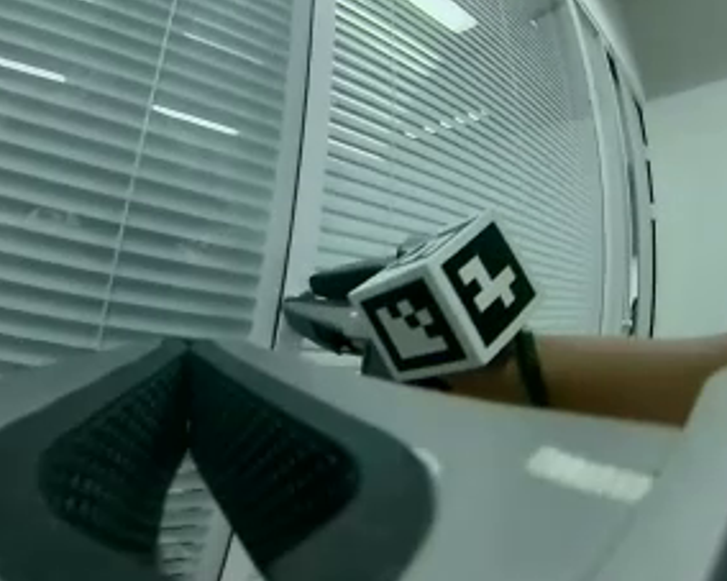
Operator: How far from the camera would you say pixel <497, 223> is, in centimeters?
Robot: Pixel <497, 223> sits about 24.3 cm away.
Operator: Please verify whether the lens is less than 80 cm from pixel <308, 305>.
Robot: yes
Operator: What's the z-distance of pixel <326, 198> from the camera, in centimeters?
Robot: The camera is 44.0 cm from pixel <326, 198>.
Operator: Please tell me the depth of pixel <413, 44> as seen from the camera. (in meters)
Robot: Around 0.551 m.
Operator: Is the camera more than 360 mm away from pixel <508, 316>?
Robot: no
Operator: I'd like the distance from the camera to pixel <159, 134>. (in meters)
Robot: Looks like 0.297 m.
